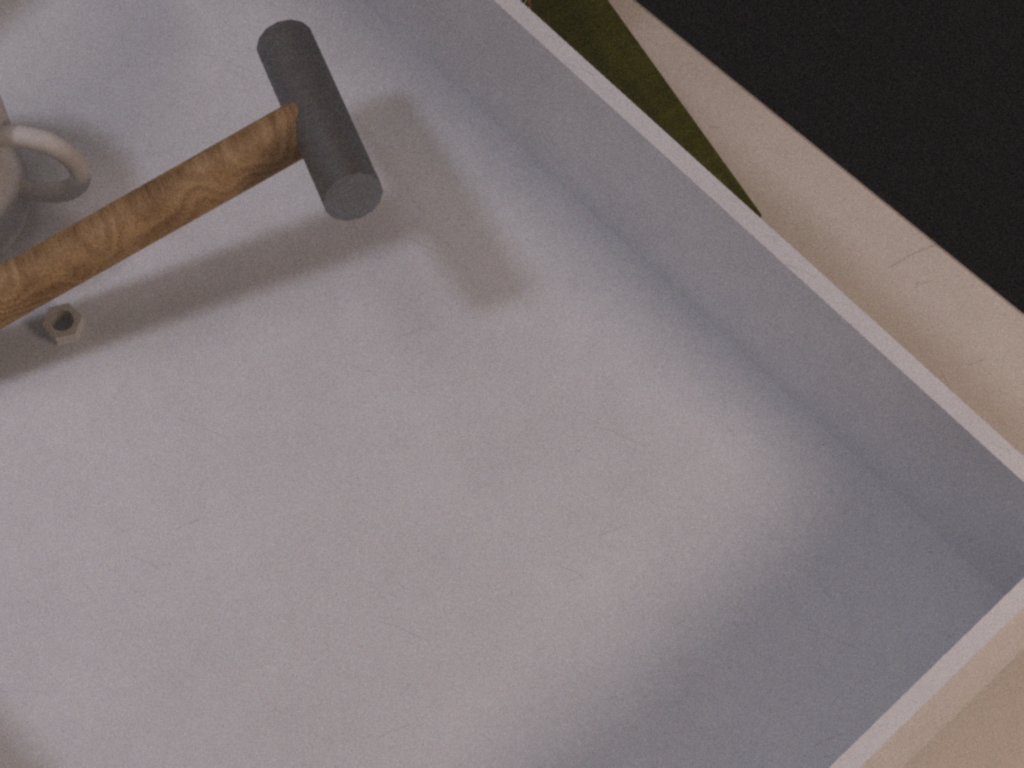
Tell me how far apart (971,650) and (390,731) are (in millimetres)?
264

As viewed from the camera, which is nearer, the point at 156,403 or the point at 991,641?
the point at 991,641

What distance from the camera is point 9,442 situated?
128.8cm

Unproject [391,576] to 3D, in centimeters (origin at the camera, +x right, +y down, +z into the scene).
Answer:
(-5.4, 8.6, 126.2)

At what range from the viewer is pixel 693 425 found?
1.289 metres

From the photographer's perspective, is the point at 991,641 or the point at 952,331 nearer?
the point at 991,641

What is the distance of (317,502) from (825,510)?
229mm

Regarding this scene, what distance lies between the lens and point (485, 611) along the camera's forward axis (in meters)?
1.256

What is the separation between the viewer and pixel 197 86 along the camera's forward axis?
1358mm

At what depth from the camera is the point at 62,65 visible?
4.471 feet

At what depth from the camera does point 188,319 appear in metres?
1.311

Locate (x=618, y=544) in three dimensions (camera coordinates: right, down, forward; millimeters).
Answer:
(48, 72, 1268)

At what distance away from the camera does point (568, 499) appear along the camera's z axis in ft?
4.186

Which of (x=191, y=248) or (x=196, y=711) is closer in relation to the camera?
(x=196, y=711)

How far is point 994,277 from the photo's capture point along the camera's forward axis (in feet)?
7.486

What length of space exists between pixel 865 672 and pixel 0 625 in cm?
38.3

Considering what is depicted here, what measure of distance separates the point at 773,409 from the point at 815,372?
49 millimetres
